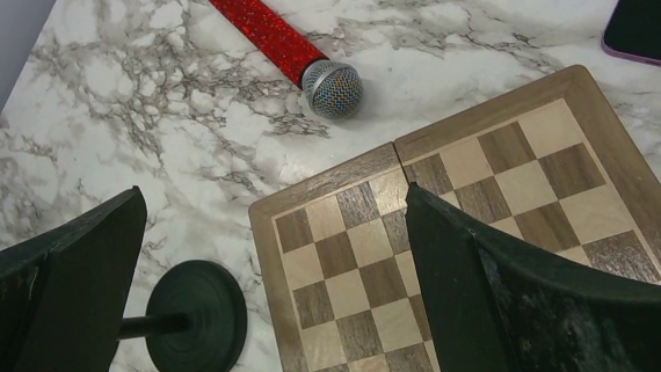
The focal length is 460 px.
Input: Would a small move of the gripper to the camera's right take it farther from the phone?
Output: No
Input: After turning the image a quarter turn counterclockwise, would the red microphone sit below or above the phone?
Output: Below
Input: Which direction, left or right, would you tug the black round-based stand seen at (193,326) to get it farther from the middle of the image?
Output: Left
